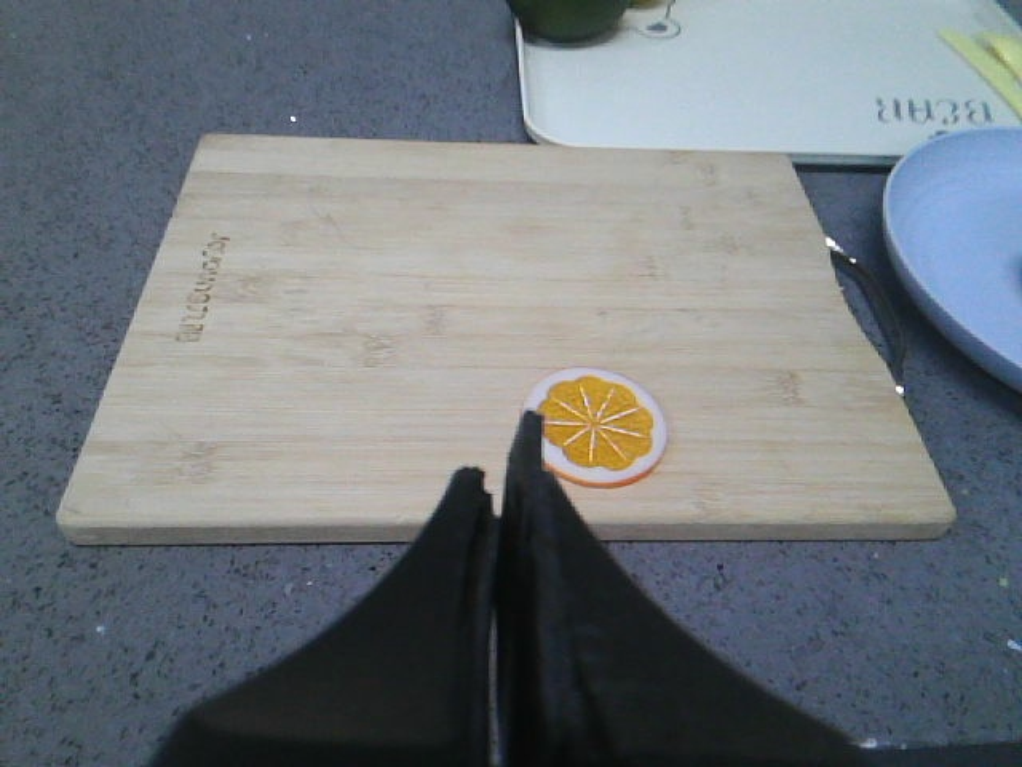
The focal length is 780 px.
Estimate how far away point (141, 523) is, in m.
0.275
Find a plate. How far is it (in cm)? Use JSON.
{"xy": [952, 192], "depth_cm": 45.4}
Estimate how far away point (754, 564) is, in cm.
29.6
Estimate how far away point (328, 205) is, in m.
0.399
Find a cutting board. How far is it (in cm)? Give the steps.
Pixel: (356, 307)
Edges: (125, 340), (861, 335)
Size in the image = √((861 - 125)² + (340 - 335)²) = 736 px
True size ≈ 32.3 cm
Distance from the camera = focal length × true size / size in the image = 780 × 32.3 / 736 = 34.2 cm
